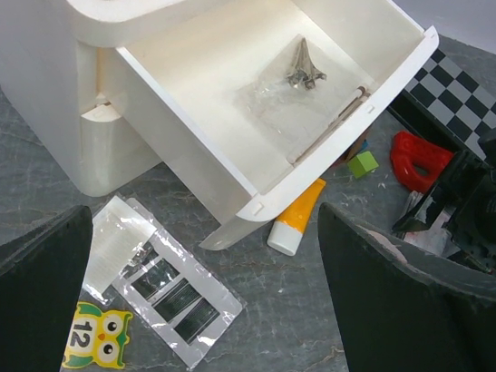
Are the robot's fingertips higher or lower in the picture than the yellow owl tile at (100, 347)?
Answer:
higher
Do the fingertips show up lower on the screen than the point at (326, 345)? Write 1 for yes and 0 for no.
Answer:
0
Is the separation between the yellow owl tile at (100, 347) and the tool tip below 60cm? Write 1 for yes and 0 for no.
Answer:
1
